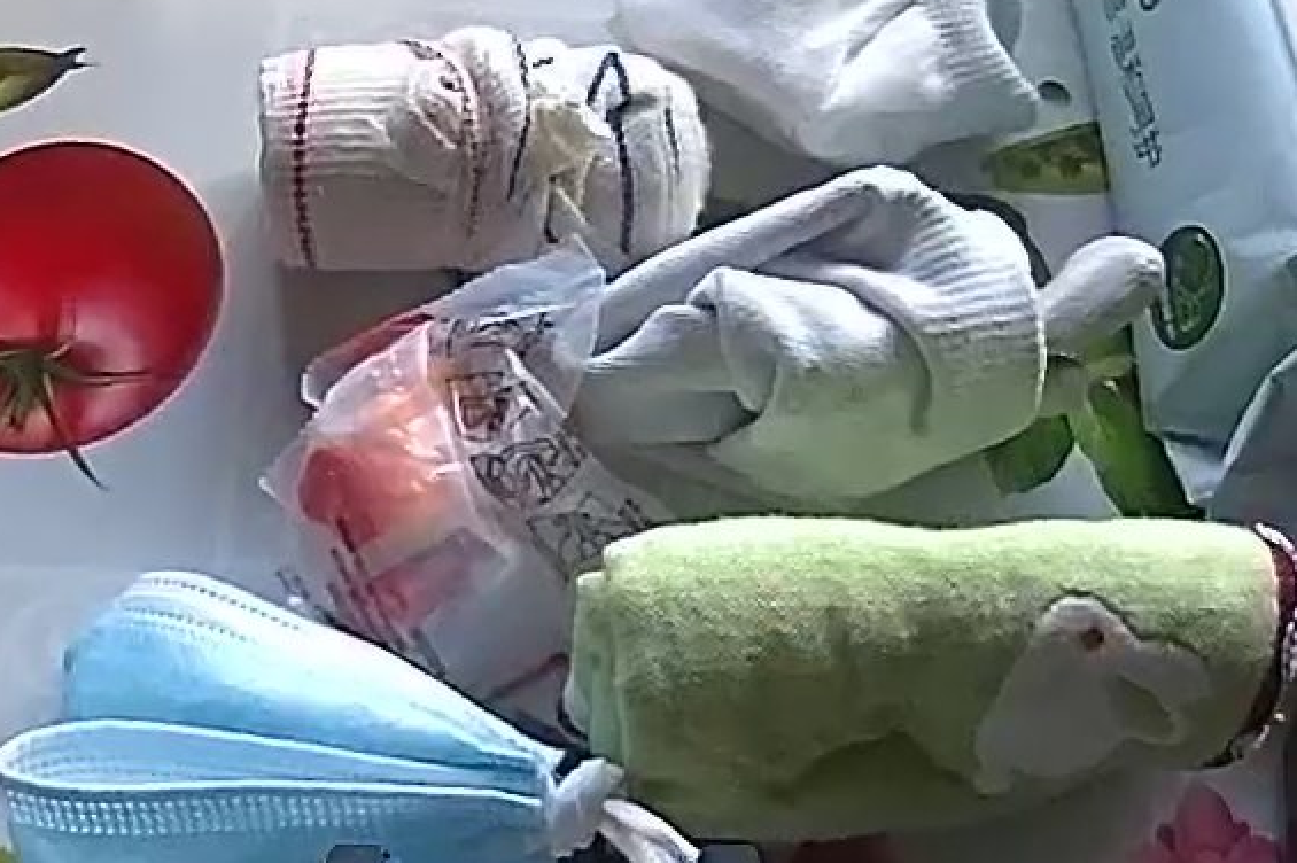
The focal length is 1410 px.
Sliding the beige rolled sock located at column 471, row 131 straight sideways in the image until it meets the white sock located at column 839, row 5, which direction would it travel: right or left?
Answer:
Right
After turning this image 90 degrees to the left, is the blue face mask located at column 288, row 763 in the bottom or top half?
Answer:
Bottom
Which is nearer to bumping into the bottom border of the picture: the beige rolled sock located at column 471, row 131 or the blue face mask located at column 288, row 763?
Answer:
The blue face mask
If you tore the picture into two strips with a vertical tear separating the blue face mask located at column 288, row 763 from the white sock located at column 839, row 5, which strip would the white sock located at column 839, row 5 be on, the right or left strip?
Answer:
Right
